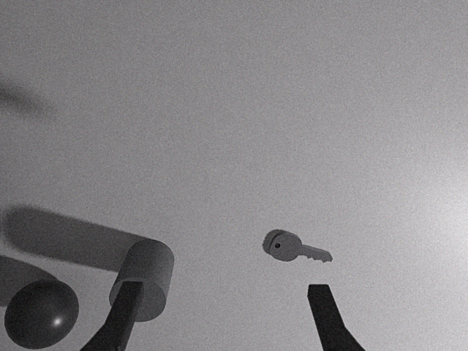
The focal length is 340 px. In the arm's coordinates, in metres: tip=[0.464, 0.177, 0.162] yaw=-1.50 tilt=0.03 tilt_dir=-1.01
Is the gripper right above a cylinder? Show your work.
Cylinder: pixel (151, 270)
Where the gripper would land: (224, 208)
Gap right in the picture ≈ -0.044 m
Gap up in the picture ≈ -0.025 m
Picture right, in the arm's axes = (cos(yaw), sin(yaw)) = (cos(-1.50), sin(-1.50)) = (0.071, -0.997)
Picture up, in the arm's axes = (-sin(yaw), cos(yaw)) = (0.997, 0.071)
Move = gap right × picture right + gap up × picture up = -0.044 × (0.071, -0.997) + (-0.025) × (0.997, 0.071) = (-0.028, 0.042) m
New position = tip + move = (0.464, 0.177) + (-0.028, 0.042) = (0.436, 0.219) m
Distance to move = √((-0.028)² + 0.042²) = 0.050 m
Lined up (within 0.02 m)? 0.050 ≥ 0.02, so no
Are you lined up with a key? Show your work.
Key: pixel (295, 248)
Where the gripper would land: (224, 208)
Gap right in the picture ≈ 0.049 m
Gap up in the picture ≈ -0.029 m
Picture right, in the arm's axes = (cos(yaw), sin(yaw)) = (cos(-1.50), sin(-1.50)) = (0.071, -0.997)
Picture up, in the arm's axes = (-sin(yaw), cos(yaw)) = (0.997, 0.071)
Move = gap right × picture right + gap up × picture up = 0.049 × (0.071, -0.997) + (-0.029) × (0.997, 0.071) = (-0.025, -0.051) m
New position = tip + move = (0.464, 0.177) + (-0.025, -0.051) = (0.439, 0.126) m
Distance to move = √((-0.025)² + (-0.051)²) = 0.057 m
Lined up (within 0.02 m)? 0.057 ≥ 0.02, so no
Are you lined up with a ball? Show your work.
Ball: pixel (41, 314)
Where the gripper would land: (224, 208)
Gap right in the picture ≈ -0.110 m
Gap up in the picture ≈ -0.053 m
Picture right, in the arm's axes = (cos(yaw), sin(yaw)) = (cos(-1.50), sin(-1.50)) = (0.071, -0.997)
Picture up, in the arm's axes = (-sin(yaw), cos(yaw)) = (0.997, 0.071)
Move = gap right × picture right + gap up × picture up = -0.110 × (0.071, -0.997) + (-0.053) × (0.997, 0.071) = (-0.061, 0.106) m
New position = tip + move = (0.464, 0.177) + (-0.061, 0.106) = (0.403, 0.283) m
Distance to move = √((-0.061)² + 0.106²) = 0.122 m
Lined up (within 0.02 m)? 0.122 ≥ 0.02, so no
